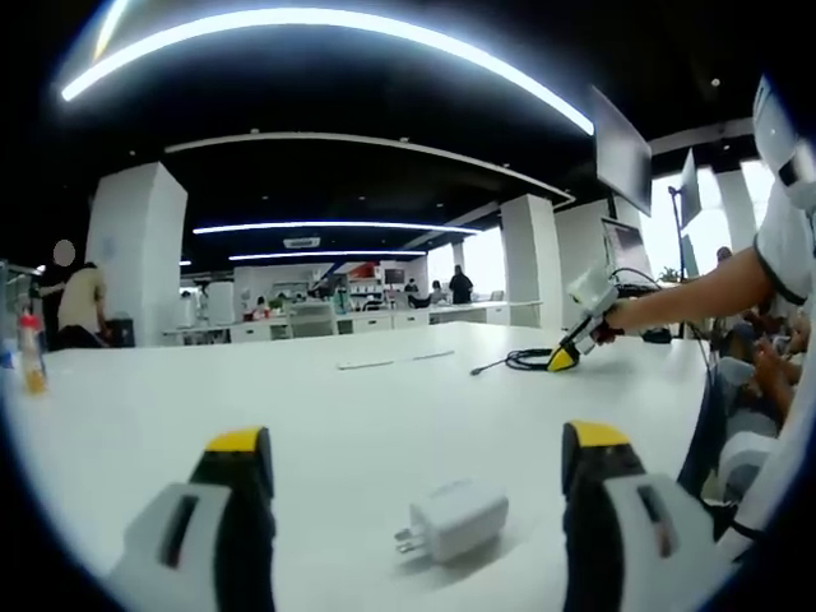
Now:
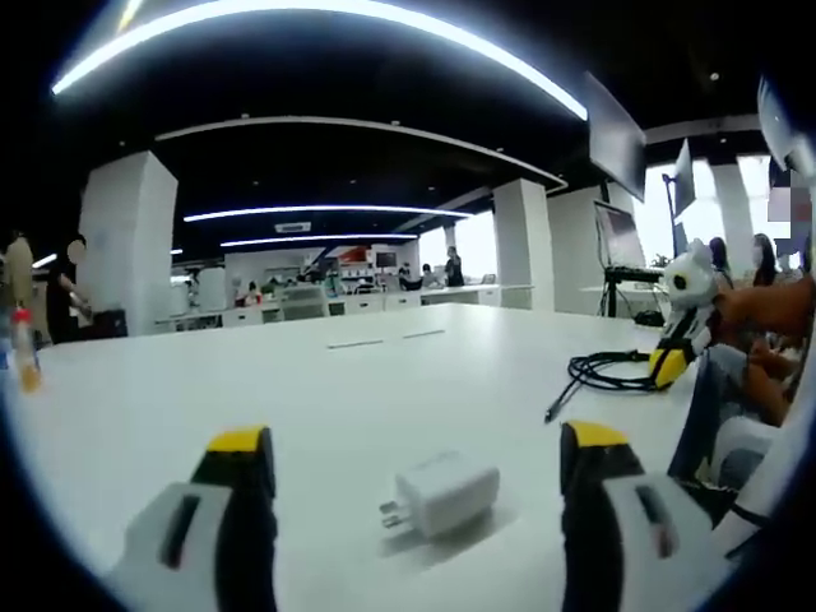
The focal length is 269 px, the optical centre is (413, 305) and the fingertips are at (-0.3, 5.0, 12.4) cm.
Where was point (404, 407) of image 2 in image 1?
[415, 431]
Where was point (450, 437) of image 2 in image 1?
[462, 465]
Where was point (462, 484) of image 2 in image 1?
[472, 512]
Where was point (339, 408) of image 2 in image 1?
[349, 431]
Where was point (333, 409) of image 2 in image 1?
[342, 432]
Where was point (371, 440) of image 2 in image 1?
[382, 465]
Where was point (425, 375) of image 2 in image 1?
[435, 397]
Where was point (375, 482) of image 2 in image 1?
[387, 507]
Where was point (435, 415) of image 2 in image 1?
[445, 439]
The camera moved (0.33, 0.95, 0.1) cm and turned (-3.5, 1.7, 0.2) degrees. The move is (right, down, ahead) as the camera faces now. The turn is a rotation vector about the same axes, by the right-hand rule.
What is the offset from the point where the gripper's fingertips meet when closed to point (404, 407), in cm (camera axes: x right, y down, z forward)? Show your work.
In image 1: (415, 431)
Lens distortion: small
Corrected for the turn = (415, 431) rotated by (3.5, -1.7, -0.2) degrees = (407, 412)
Disparity in y = 412 − 407 = 5 px, too small to triangulate
Estimated depth ≈ 27.5 cm
Right of the camera ≈ -0.9 cm
Down from the camera ≈ 11.0 cm
From the fingertips = (right, down, depth) − fingertips = (-0.9, 11.0, 27.5) − (-0.3, 5.0, 12.4) = (-0.6, 6.0, 15.1) cm
Would closing now pinch that exact spot? no
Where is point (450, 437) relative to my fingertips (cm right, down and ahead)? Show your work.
In image 1: (462, 465)
Lens distortion: too large to triangulate
Estimated depth ≈ 20.8 cm
Right of the camera ≈ 3.2 cm
Down from the camera ≈ 11.3 cm
From the fingertips = (right, down, depth) − fingertips = (3.2, 11.3, 20.8) − (-0.3, 5.0, 12.4) = (3.5, 6.3, 8.4) cm
Would closing now pinch that exact spot? no
